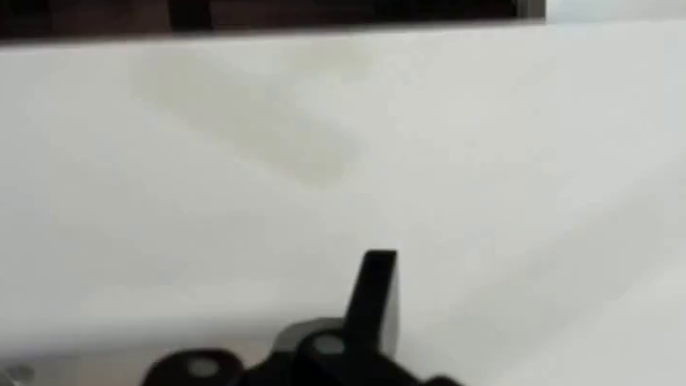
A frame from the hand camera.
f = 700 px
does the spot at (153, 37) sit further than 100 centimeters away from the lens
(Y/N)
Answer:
N
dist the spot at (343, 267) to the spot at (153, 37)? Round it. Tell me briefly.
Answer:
It comes to 25 centimeters.
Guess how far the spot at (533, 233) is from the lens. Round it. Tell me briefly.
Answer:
63 centimeters or so.
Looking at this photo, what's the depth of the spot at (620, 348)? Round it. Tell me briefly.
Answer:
68 centimeters from the camera.
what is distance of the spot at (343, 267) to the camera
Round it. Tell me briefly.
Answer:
Its depth is about 65 centimeters.
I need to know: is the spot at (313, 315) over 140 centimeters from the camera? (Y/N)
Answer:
N
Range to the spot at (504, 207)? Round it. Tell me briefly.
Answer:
63 centimeters.
